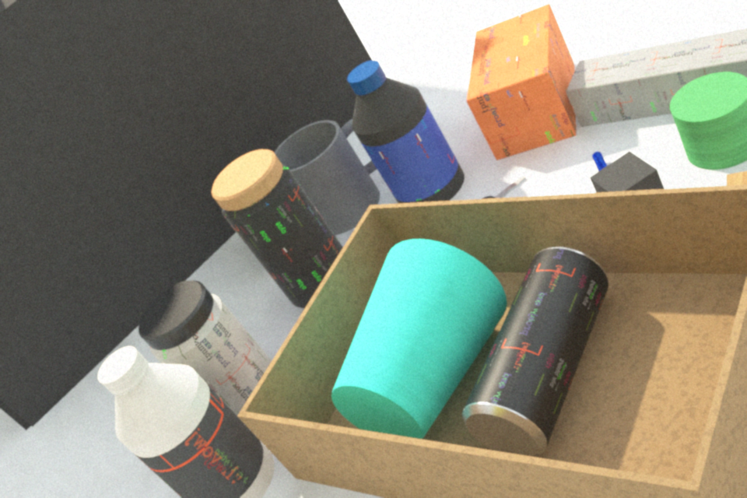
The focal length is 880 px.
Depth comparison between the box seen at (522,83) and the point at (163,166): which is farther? The point at (163,166).
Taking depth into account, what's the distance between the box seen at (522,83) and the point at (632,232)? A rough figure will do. 20 centimetres.
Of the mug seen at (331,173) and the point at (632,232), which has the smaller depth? The point at (632,232).
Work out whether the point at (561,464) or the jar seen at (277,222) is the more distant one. The jar seen at (277,222).
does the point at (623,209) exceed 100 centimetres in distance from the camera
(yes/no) No.
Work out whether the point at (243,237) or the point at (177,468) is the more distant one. The point at (243,237).
